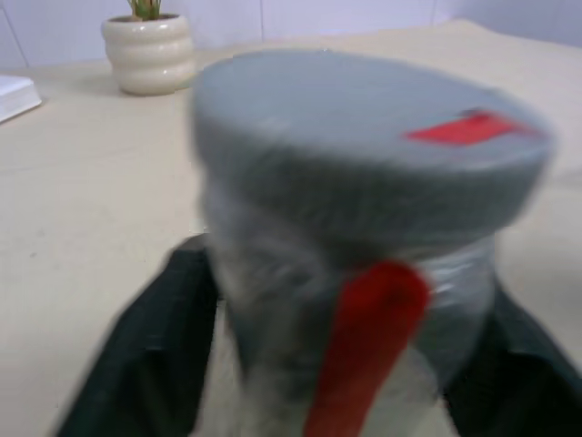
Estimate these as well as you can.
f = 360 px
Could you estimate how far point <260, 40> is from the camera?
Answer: 67.5 cm
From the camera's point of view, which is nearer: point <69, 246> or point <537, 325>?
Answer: point <537, 325>
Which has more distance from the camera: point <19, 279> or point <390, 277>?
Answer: point <19, 279>
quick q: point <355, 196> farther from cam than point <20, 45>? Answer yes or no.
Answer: no
